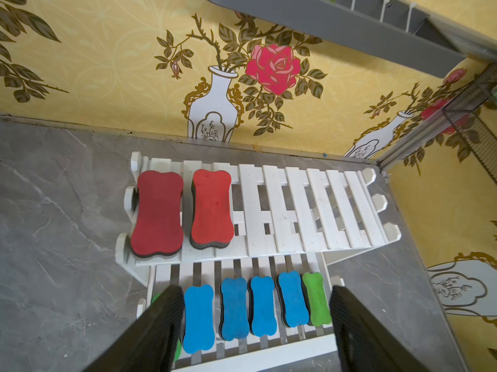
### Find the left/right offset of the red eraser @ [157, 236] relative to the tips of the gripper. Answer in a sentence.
To be in line with the red eraser @ [157, 236], the fingertips should slide 7.8 cm to the left.

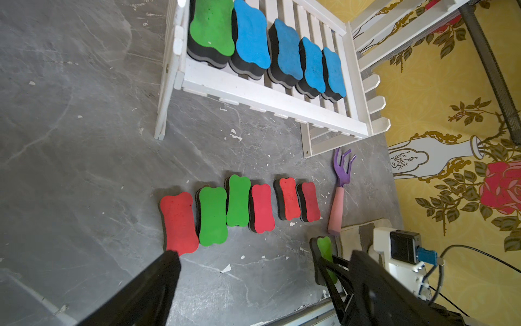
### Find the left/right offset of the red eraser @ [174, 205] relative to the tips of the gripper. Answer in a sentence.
To be in line with the red eraser @ [174, 205], the fingertips should slide 10.9 cm to the left.

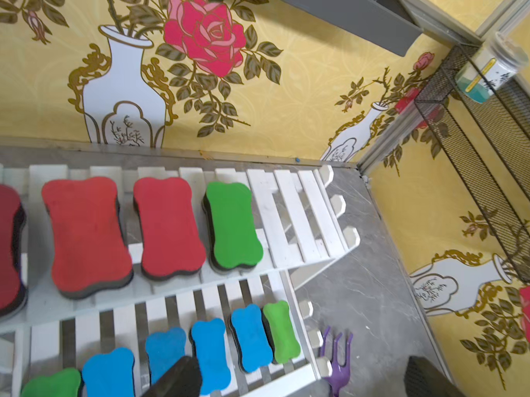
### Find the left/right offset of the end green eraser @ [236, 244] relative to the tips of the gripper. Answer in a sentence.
To be in line with the end green eraser @ [236, 244], the fingertips should slide 4.8 cm to the left.

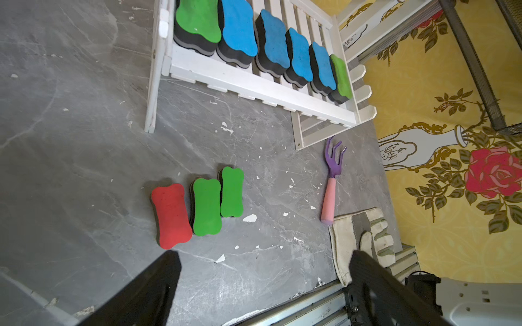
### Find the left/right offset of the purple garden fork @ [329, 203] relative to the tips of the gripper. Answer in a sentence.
To be in line with the purple garden fork @ [329, 203], the fingertips should slide 14.8 cm to the right.

